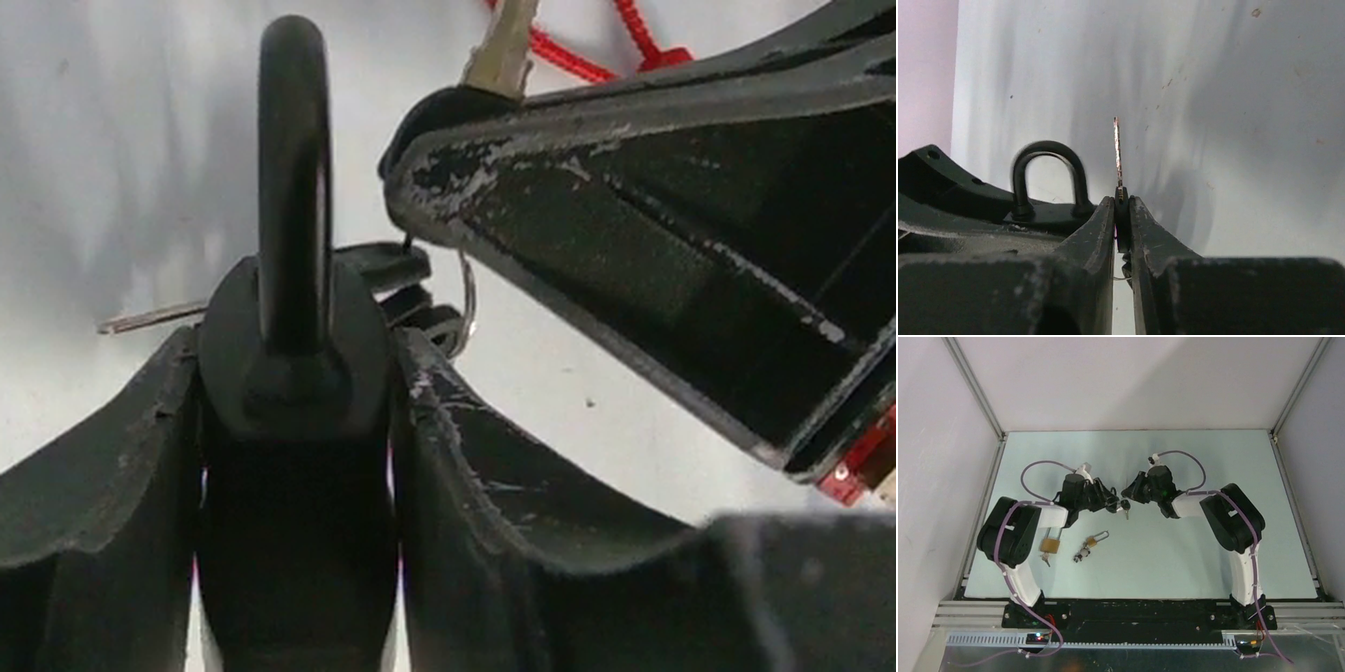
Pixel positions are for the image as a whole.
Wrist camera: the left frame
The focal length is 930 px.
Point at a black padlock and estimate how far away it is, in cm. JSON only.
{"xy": [296, 449], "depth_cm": 10.8}
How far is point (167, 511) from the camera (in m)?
0.104
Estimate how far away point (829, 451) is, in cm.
14.4
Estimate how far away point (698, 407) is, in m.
0.155
